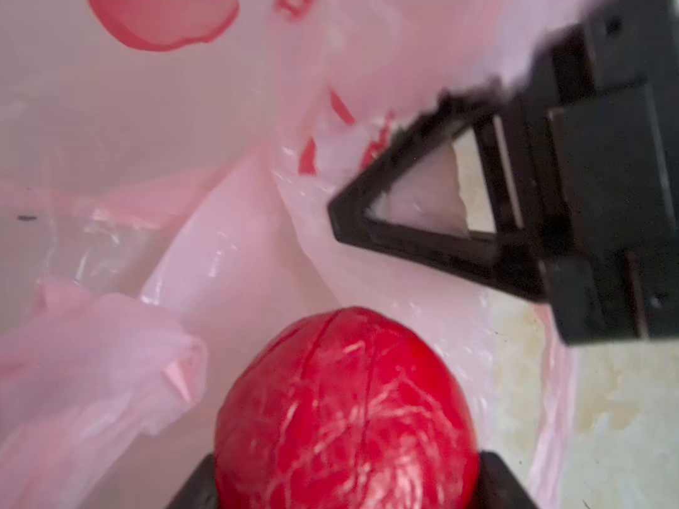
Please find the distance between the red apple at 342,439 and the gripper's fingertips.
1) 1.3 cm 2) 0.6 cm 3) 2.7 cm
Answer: 3)
